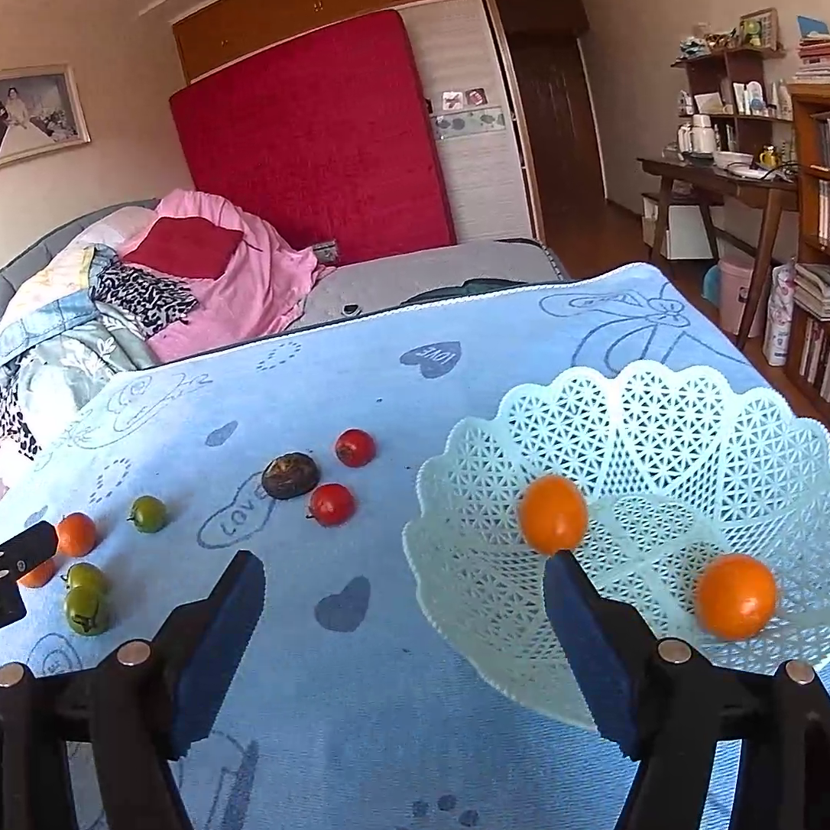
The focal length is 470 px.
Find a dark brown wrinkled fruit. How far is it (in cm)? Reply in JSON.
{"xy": [292, 476], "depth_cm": 32.2}
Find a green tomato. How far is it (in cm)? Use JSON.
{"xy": [84, 604], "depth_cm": 24.5}
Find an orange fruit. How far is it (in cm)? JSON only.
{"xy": [551, 510], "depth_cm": 21.9}
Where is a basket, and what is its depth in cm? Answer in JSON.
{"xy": [687, 469], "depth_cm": 23.4}
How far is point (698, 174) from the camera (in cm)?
140.2
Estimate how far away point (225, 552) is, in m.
0.300
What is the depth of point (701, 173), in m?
1.372
